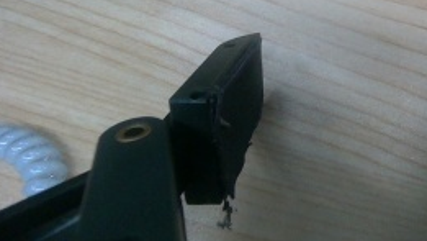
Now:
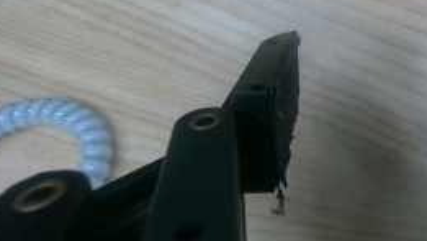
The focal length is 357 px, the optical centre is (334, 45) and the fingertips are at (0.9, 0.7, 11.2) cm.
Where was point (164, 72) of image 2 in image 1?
[136, 90]
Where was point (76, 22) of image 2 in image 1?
[40, 37]
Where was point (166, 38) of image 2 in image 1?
[140, 51]
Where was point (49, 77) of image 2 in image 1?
[3, 101]
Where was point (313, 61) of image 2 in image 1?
[310, 69]
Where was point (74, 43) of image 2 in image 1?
[35, 61]
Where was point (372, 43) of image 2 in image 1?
[379, 46]
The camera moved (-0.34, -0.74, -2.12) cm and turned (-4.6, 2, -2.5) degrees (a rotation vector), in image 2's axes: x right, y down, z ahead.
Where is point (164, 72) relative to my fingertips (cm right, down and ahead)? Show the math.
Same point in image 1: (136, 90)
Lens distortion: small
Corrected for the turn = (136, 90) rotated by (4.6, -2, 2.5) degrees = (119, 53)
Shift in x = 119 - 164 = -45 px
Pixels from centre = 119 - 334 = -215 px
Depth = (focal length × move right - pixels from centre × move ahead) / shift = (357 × (-0.34) - (-215) × (-2.12)) / (-45) = (-121.38 - 455.8) / (-45) = -577.18 / (-45) = 12.8 cm
Right of the camera = (x - centre x) × depth / focal length = (164 - 334) × 12.8 / 357 = -6.1 cm
Down from the camera = (y - centre y) × depth / focal length = (72 - 45) × 12.8 / 357 = 1.0 cm
Offset = (right, down, depth) - fingertips = (-6.1, 1.0, 12.8) - (0.9, 0.7, 11.2) = (-7.0, 0.3, 1.6) cm
Between the fingers? no
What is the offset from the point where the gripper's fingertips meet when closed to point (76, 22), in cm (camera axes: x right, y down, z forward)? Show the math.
Same point in image 1: (40, 37)
Lens distortion: small
Corrected for the turn = (40, 37) rotated by (4.6, -2, 2.5) degrees = (18, -6)
Shift in x = 18 - 76 = -58 px
Pixels from centre = 18 - 334 = -316 px
Depth = (focal length × move right - pixels from centre × move ahead) / shift = (357 × (-0.34) - (-316) × (-2.12)) / (-58) = (-121.38 - 669.92) / (-58) = -791.3 / (-58) = 13.6 cm
Right of the camera ≈ -10.0 cm
Down from the camera ≈ -0.9 cm
Offset = (right, down, depth) - fingertips = (-10.0, -0.9, 13.6) - (0.9, 0.7, 11.2) = (-10.9, -1.6, 2.4) cm
Between the fingers? no
